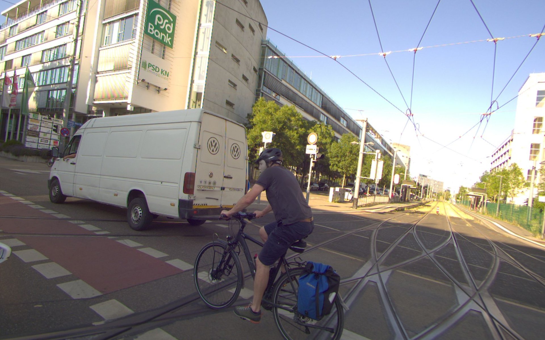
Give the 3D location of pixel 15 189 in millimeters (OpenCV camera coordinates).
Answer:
(-9122, 409, 9890)

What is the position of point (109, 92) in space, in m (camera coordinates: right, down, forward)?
(-18.89, -9.47, 32.33)

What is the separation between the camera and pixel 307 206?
2.45m

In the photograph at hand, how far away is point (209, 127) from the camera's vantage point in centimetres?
530

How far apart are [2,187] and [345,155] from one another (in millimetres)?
28069

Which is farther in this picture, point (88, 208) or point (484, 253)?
point (484, 253)

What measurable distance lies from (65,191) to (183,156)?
4775mm

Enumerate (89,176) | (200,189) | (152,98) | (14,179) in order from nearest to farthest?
1. (200,189)
2. (89,176)
3. (14,179)
4. (152,98)

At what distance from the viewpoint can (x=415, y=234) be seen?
38.2 feet

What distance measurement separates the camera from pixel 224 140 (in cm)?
563

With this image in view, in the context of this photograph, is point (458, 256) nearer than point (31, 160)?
Yes

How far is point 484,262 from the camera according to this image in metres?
7.66

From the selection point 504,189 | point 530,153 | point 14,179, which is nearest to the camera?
point 14,179

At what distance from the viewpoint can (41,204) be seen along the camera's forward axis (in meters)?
7.72

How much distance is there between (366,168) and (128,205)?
3988cm

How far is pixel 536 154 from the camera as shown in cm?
5272

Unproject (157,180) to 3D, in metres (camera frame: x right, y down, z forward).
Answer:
(-2.33, 0.05, 5.65)

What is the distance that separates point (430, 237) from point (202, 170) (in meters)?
10.1

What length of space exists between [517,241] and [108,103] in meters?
38.6

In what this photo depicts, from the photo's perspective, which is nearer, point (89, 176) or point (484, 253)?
point (89, 176)

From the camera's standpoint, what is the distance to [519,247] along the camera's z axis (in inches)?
465

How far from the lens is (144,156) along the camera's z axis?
6.01m

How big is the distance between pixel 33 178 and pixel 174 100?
21.2m
